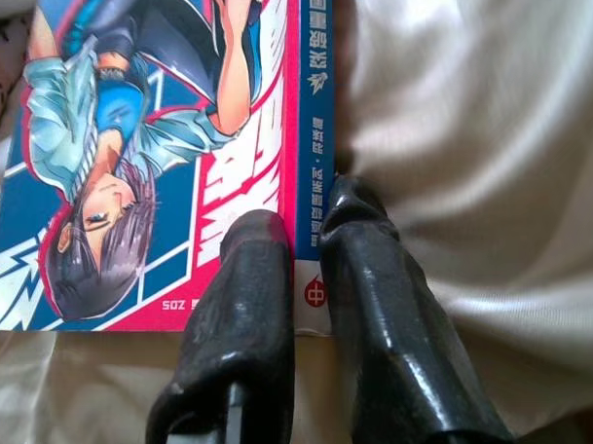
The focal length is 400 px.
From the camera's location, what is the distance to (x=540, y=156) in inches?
3.12

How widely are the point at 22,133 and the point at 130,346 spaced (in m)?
0.120

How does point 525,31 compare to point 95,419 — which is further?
point 95,419

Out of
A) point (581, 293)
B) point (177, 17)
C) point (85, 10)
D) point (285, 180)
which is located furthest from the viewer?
point (85, 10)

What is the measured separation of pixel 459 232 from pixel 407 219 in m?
0.012

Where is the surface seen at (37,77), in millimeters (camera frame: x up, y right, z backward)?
(70, -126, -187)

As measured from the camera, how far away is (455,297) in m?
0.086

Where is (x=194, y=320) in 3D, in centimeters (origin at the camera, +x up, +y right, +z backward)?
(-1.6, -1.7, -6.2)

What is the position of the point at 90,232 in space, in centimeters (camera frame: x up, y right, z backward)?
(-0.4, -8.0, -15.0)

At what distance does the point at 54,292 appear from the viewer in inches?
5.93

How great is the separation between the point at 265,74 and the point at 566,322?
0.331 feet

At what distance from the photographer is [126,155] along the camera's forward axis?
0.150 meters

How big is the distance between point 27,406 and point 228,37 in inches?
6.35

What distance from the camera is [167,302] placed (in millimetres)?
126

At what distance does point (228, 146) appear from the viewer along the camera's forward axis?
13.0cm

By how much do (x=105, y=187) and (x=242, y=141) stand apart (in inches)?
2.51

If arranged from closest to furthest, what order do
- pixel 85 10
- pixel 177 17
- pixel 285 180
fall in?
pixel 285 180
pixel 177 17
pixel 85 10

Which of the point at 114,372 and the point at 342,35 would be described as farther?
the point at 114,372

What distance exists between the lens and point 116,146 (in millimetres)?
153

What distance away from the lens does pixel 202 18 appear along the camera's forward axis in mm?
144

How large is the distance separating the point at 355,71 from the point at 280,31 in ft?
0.090

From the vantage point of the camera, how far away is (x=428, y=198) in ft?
0.294

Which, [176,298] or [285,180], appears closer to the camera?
[285,180]
